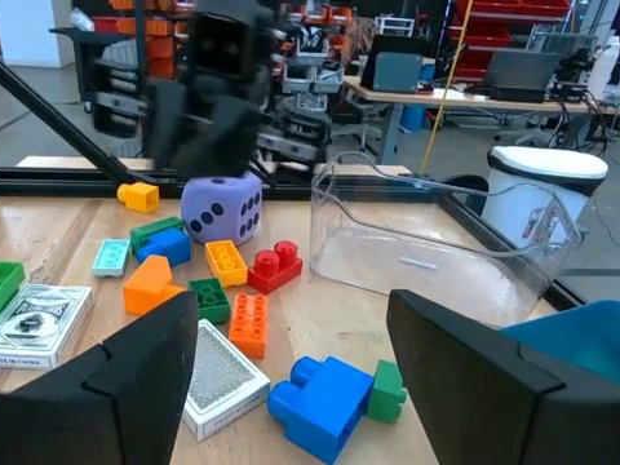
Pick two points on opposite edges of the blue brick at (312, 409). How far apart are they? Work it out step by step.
Actual size: about 6.7 cm
Endpoints: (293, 442), (341, 362)
Size in pixels = sqrt((341 - 293)^2 + (442 - 362)^2) = 93 px
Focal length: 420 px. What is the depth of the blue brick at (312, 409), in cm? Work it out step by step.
Distance = focal length * actual size / size in pixels = 420 * 6.7 / 93 = 30.3 cm
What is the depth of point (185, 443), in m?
0.289
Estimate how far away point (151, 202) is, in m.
0.601
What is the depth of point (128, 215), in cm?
59.5
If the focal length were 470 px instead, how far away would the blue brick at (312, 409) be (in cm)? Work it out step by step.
Distance = focal length * actual size / size in pixels = 470 * 6.7 / 93 = 33.9 cm
